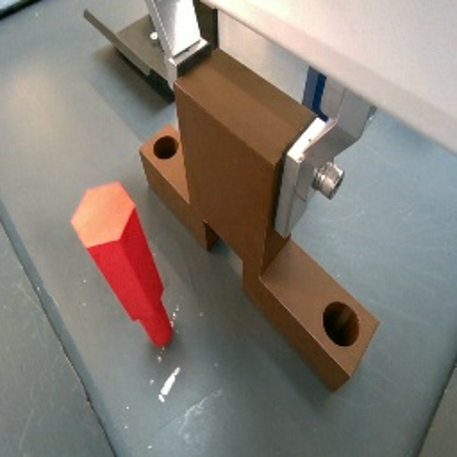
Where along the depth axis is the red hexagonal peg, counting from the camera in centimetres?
Close to 10.0 centimeters.
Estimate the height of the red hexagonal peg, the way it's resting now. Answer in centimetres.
Its top is 10.0 centimeters up.
